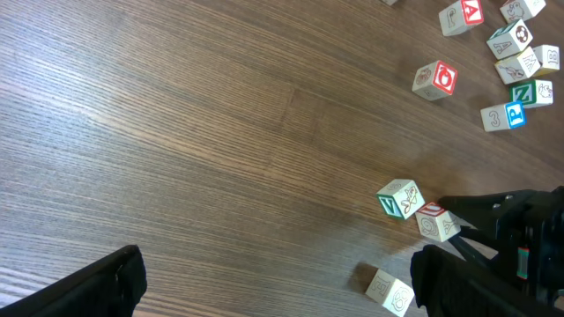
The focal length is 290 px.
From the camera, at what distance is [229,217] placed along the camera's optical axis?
0.865 feet

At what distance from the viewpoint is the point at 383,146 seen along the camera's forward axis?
317 mm

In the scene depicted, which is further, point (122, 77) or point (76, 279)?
point (122, 77)

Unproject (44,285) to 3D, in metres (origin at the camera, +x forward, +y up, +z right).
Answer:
(0.220, -0.098, -0.184)

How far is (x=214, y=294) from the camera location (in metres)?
0.257

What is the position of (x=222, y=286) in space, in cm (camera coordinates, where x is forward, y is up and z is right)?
(25.9, -11.6, -5.4)

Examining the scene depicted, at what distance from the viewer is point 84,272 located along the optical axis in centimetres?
7.3

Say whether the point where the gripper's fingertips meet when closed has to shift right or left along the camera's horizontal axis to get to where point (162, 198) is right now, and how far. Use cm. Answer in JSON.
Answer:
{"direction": "left", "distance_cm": 10.3}

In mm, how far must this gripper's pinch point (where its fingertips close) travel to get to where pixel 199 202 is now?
177

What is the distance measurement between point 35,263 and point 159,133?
0.448 feet

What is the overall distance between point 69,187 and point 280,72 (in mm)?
210

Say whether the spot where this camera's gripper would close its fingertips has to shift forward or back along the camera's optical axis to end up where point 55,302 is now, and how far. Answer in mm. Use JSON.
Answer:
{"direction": "back", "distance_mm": 34}

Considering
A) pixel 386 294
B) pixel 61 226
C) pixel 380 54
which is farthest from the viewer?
pixel 380 54

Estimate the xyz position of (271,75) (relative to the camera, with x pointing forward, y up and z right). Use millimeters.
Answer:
(282, 83, -10)

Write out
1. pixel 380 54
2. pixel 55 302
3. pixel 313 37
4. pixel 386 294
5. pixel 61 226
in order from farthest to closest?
pixel 380 54, pixel 313 37, pixel 386 294, pixel 61 226, pixel 55 302

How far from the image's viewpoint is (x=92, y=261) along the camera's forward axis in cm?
23.0

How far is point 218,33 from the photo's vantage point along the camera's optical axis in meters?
0.269

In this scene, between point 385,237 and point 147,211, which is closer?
point 147,211

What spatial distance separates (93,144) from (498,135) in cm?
45.9

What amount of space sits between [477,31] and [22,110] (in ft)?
1.627

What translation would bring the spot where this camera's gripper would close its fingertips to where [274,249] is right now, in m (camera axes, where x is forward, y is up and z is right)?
(0.180, -0.053, -0.006)

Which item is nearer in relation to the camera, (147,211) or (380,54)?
(147,211)

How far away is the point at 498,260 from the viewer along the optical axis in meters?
0.264

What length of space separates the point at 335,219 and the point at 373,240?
0.169 ft

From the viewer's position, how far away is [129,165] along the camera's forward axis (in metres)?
0.241

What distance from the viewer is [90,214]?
9.09 inches

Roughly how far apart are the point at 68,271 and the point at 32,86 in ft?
0.489
